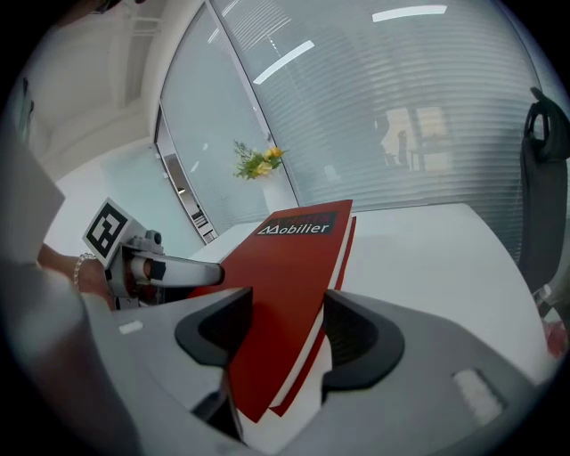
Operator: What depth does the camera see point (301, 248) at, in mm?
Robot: Around 144 mm.
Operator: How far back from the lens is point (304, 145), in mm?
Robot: Around 457 mm.
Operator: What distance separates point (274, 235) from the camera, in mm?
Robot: Around 185 mm.
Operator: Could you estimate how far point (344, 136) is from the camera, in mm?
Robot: Around 371 mm.
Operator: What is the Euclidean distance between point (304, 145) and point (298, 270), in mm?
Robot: Around 473 mm.
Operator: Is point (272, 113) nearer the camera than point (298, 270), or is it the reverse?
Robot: Point (298, 270).
